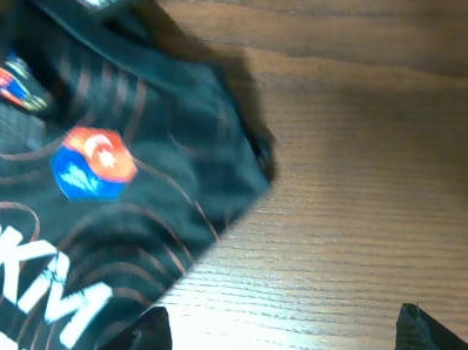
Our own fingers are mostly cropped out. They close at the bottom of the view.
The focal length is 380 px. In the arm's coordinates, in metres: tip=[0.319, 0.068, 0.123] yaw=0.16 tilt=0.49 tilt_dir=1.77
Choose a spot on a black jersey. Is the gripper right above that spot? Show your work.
Black jersey: pixel (61, 227)
Where the gripper would land: (287, 269)
Error right in the picture ≈ -0.133 m
Error up in the picture ≈ 0.024 m
Picture right, in the arm's axes = (cos(yaw), sin(yaw)) = (cos(0.16), sin(0.16)) = (0.987, 0.159)
Picture up, in the arm's axes = (-sin(yaw), cos(yaw)) = (-0.159, 0.987)
Move = error right × picture right + error up × picture up = -0.133 × (0.987, 0.159) + 0.024 × (-0.159, 0.987) = (-0.135, 0.003) m
Target = tip + move = (0.319, 0.068) + (-0.135, 0.003) = (0.184, 0.071) m
Distance to move = √((-0.135)² + 0.003²) = 0.135 m
Lined up (within 0.02 m)? 0.135 ≥ 0.02, so no
